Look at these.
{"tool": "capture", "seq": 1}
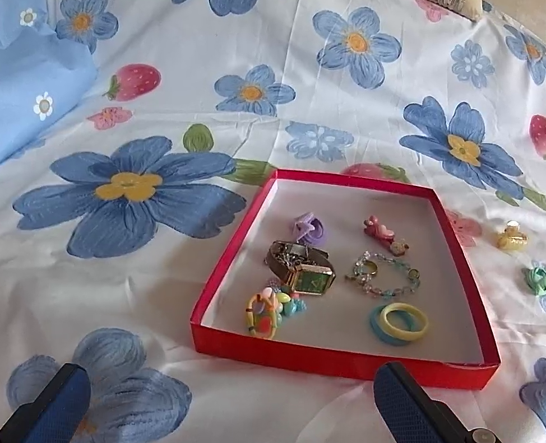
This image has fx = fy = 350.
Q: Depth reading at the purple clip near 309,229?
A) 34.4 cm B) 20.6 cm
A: A)
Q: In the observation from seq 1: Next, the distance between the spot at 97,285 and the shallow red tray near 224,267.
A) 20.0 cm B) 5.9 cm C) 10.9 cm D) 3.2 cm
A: C)
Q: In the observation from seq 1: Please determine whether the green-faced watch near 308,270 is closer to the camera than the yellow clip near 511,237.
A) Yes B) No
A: A)
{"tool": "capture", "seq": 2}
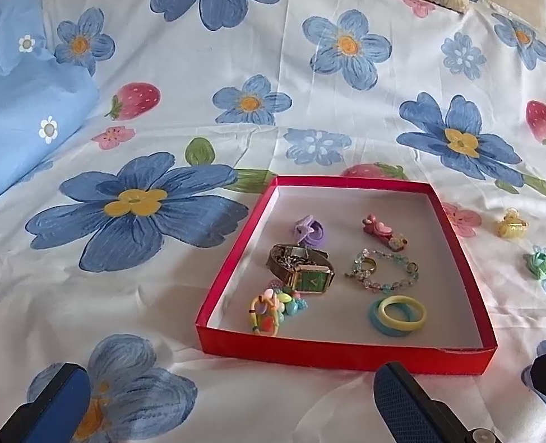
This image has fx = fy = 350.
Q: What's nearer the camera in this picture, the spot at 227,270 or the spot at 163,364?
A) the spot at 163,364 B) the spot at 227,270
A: A)
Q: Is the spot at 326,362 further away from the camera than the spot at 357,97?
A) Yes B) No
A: B)
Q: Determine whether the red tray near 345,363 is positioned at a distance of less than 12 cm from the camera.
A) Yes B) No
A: B)
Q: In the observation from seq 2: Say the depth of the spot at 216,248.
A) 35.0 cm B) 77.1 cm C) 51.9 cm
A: A)
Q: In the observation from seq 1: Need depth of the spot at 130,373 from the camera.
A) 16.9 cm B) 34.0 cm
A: A)
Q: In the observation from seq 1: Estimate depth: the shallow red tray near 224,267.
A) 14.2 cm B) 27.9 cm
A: B)
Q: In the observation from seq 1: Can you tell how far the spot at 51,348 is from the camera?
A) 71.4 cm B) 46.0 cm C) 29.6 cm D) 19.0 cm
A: D)
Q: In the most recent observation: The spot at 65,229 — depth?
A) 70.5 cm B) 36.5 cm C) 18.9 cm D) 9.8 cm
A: B)
